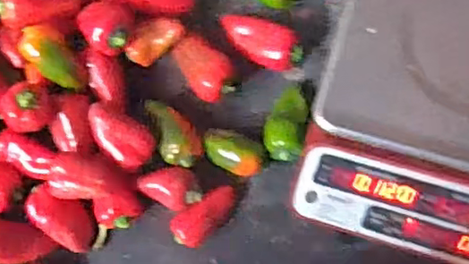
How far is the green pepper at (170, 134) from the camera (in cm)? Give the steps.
Opposite edges: (162, 102), (183, 167)
Physical span ≈ 7.0 cm
Apparent span = √((183 − 162)² + (167 − 102)²) = 68 px
Focal length ≈ 590 px
Distance = focal length × physical span / apparent span = 590 × 7.0 / 68 = 60.7 cm
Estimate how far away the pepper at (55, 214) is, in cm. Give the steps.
Opposite edges: (24, 202), (95, 236)
Physical span ≈ 8.1 cm
Apparent span = √((95 − 24)² + (236 − 202)²) = 79 px
Distance = focal length × physical span / apparent span = 590 × 8.1 / 79 = 60.5 cm
